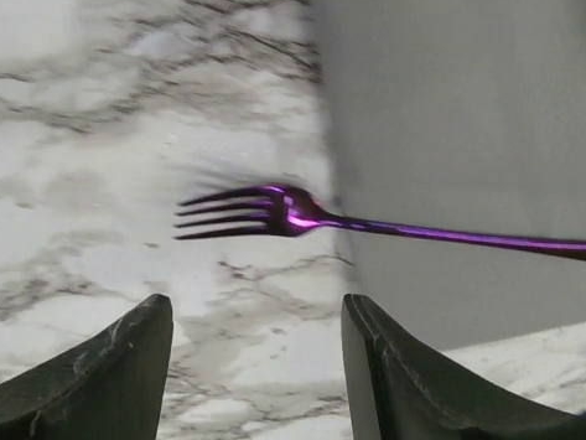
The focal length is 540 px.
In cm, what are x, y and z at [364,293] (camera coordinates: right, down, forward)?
(3.3, 3.4, 24.9)

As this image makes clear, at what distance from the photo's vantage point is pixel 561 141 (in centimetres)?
21.6

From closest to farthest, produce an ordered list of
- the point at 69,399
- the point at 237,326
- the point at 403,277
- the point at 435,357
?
the point at 69,399
the point at 435,357
the point at 403,277
the point at 237,326

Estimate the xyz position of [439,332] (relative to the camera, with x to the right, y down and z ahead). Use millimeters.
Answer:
(72, 56, 265)

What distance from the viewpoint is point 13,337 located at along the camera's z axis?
264 millimetres

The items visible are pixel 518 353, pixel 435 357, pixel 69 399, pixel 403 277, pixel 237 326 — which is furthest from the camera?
pixel 518 353

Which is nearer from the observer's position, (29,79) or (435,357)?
(435,357)

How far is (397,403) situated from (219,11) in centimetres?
14.7

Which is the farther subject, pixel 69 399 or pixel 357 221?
pixel 357 221

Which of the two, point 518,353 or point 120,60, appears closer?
point 120,60

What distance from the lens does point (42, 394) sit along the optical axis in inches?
3.04

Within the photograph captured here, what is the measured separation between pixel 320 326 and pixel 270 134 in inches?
4.47

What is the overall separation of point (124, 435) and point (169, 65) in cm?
13.5

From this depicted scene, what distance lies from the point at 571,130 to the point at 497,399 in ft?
0.559

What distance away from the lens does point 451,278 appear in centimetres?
25.0

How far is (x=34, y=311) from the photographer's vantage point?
25.5 cm

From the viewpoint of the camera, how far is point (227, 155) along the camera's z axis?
8.51 inches

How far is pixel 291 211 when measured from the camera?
229 mm

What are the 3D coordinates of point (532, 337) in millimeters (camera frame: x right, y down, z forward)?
(135, 66, 301)

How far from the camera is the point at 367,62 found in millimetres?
190

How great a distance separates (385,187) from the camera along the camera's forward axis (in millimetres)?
220

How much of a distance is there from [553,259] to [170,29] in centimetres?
19.4
